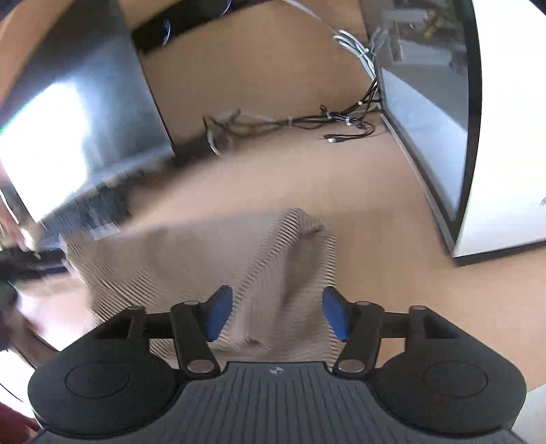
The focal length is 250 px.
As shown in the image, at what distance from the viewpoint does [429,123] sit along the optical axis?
228 millimetres

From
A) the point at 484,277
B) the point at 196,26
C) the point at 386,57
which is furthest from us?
the point at 196,26

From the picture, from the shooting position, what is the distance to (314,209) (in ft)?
1.07

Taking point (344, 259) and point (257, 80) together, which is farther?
point (257, 80)

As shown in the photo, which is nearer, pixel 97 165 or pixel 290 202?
pixel 290 202

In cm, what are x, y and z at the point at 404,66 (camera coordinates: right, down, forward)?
(16.4, -21.9, 24.2)

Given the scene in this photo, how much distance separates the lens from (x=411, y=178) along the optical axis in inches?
12.18

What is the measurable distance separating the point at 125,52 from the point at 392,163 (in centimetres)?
46.3

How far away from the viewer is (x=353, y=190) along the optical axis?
33.0 centimetres

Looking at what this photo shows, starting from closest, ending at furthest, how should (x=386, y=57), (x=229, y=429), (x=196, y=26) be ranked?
(x=229, y=429)
(x=386, y=57)
(x=196, y=26)

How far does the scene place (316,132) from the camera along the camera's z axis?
1.568ft

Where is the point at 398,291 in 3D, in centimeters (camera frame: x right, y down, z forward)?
(11.2, 4.9, 21.2)

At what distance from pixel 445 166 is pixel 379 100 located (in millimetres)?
290

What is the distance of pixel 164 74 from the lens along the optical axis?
45.3 cm

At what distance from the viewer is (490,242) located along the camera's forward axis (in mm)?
181

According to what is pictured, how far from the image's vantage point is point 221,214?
37.8cm

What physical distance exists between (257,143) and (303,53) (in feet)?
0.72

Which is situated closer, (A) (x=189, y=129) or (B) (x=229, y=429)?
(B) (x=229, y=429)

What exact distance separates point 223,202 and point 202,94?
289 mm

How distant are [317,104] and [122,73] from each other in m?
0.39

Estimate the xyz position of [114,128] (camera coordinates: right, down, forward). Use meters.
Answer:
(-0.300, -0.202, 0.375)

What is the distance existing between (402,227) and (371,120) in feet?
0.95

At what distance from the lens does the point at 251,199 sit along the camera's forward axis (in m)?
0.38
